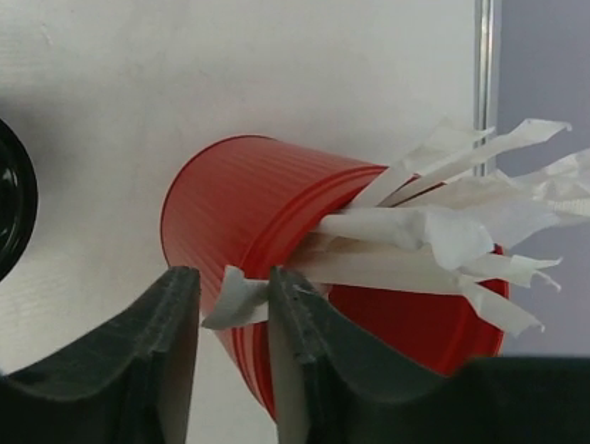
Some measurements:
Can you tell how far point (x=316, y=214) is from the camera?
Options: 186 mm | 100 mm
186 mm

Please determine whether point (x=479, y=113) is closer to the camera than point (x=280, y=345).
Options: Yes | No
No

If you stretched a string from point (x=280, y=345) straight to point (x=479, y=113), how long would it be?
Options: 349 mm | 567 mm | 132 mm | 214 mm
349 mm

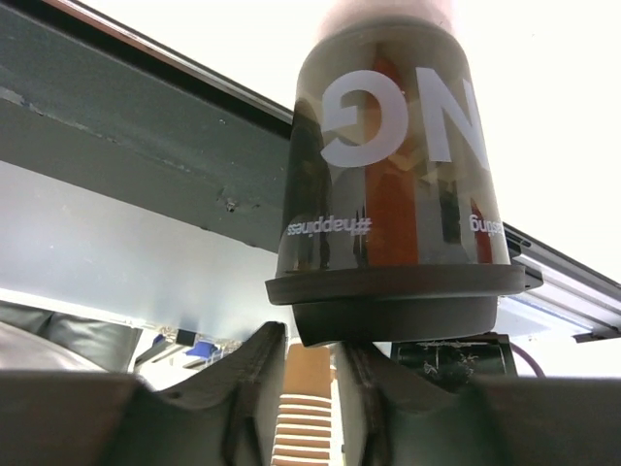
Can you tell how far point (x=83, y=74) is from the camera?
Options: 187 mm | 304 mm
187 mm

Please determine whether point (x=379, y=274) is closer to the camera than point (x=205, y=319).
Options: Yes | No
Yes

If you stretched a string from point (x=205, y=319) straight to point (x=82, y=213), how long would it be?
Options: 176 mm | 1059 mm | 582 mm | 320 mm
320 mm

